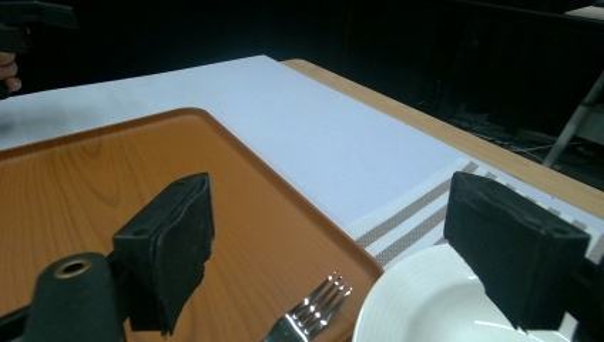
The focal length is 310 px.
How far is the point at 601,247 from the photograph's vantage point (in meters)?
0.283

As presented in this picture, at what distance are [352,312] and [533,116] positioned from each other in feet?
5.889

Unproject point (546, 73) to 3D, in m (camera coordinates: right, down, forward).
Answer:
(1.161, -0.462, 1.457)

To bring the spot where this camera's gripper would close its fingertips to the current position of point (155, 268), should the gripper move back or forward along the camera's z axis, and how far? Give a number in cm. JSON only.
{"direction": "back", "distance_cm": 5.0}

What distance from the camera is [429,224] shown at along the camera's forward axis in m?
0.300

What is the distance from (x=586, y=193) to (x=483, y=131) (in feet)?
5.190

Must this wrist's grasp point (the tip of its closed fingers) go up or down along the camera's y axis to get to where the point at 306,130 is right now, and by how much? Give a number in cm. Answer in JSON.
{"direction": "up", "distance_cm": 6.4}

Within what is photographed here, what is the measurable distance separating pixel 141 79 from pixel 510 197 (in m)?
0.623

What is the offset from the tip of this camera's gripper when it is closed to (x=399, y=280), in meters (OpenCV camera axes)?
(0.058, 0.068, 0.097)

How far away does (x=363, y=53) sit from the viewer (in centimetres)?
150.9

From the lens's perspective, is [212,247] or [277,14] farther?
[277,14]

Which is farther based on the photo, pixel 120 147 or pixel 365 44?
pixel 365 44

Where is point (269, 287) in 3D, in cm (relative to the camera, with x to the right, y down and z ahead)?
(-2.4, 8.9, 23.6)

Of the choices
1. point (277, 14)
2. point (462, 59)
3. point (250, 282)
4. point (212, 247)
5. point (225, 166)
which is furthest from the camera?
point (462, 59)

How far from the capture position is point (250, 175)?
13.58 inches

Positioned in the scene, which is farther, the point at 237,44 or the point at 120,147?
the point at 237,44

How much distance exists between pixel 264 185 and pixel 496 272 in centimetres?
27.3

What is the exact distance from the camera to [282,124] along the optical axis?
449 millimetres

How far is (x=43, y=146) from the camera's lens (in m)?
0.364

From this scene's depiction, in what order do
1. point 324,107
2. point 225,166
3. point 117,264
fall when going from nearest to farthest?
point 117,264 → point 225,166 → point 324,107

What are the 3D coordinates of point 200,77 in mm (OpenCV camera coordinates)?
(-191, -175, 582)

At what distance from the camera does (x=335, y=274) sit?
247 mm

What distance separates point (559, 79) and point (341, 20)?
3.584 feet

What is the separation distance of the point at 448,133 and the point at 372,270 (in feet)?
1.015

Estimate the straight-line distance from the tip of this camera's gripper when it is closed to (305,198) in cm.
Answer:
19.0

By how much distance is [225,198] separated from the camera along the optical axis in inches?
12.37

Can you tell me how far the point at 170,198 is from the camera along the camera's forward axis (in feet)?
0.254
